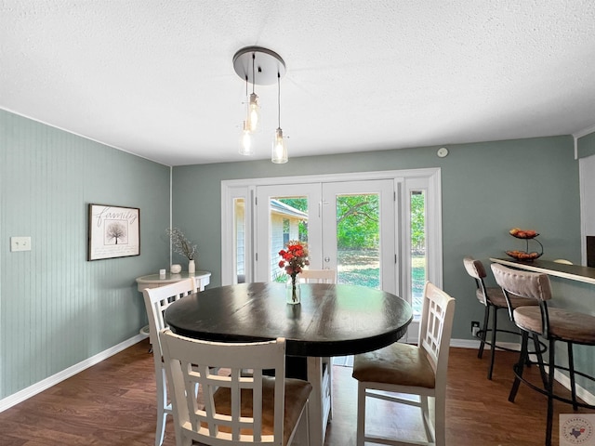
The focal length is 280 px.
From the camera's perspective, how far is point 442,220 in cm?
310

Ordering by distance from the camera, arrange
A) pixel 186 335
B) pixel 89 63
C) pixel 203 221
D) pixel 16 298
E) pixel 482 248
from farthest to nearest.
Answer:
pixel 203 221, pixel 482 248, pixel 16 298, pixel 89 63, pixel 186 335

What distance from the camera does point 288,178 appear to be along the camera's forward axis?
352 centimetres

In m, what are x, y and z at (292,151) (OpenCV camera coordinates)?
(-0.06, -0.83, 3.30)

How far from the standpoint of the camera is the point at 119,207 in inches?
120

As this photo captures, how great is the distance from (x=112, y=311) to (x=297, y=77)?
2.98 m

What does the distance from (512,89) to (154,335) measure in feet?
8.94

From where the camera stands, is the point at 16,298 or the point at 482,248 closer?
the point at 16,298

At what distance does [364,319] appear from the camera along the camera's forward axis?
1.39 metres

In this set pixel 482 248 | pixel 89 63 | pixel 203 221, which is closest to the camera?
pixel 89 63

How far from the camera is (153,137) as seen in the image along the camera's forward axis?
9.06 feet

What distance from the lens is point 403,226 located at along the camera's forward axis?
3.20 metres

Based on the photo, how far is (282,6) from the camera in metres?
1.16

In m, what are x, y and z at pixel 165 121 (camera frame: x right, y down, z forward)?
(-1.10, -0.85, 2.36)

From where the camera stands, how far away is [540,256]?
2822mm

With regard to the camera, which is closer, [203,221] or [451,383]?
[451,383]

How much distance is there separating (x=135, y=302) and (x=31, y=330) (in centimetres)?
108

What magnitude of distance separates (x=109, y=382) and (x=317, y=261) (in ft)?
7.53

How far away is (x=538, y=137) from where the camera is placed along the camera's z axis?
2.88 metres

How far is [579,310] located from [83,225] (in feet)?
13.7

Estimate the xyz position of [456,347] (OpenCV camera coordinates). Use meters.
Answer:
(1.71, 1.35, 3.04)

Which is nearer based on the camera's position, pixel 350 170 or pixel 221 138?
pixel 221 138

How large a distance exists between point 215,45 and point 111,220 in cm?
238
